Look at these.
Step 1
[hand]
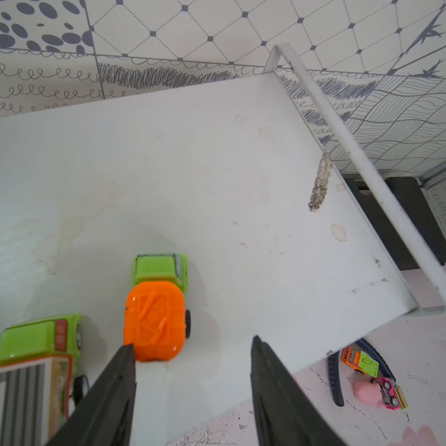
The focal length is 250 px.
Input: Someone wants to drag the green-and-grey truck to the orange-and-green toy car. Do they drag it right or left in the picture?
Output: right
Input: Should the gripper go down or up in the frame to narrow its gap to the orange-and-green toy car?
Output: up
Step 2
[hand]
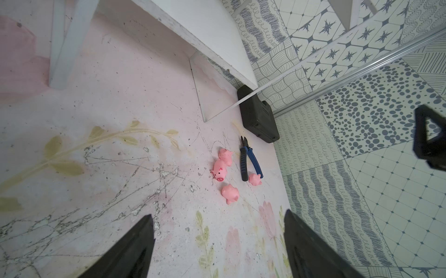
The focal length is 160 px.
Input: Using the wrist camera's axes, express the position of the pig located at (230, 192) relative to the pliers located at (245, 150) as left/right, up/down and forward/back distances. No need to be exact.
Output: left 2 inches / down 3 inches / back 6 inches
